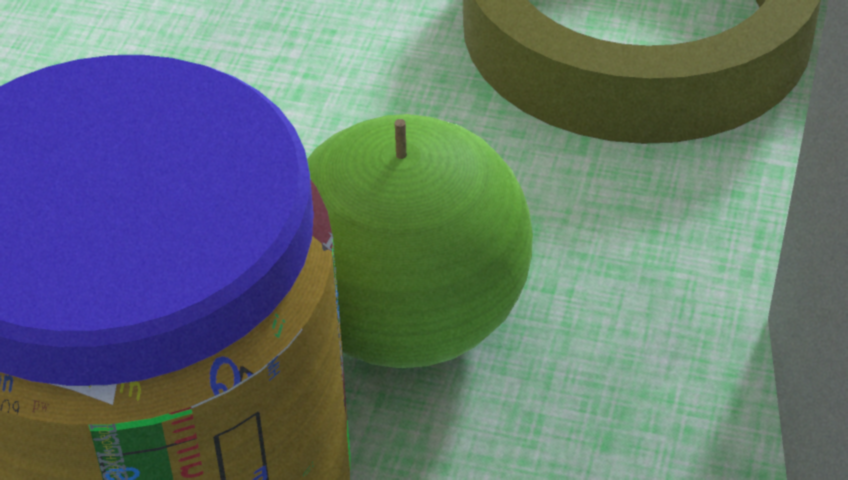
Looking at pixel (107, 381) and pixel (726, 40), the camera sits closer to pixel (107, 381).
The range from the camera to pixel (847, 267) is 33.8 centimeters.
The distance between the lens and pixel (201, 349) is 31.6 centimeters.
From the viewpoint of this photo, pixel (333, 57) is 50.9 centimeters away.
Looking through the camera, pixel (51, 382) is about 31.5 centimeters away.
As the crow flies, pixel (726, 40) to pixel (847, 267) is 14.8 centimeters.
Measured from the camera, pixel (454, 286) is 39.2 centimeters away.
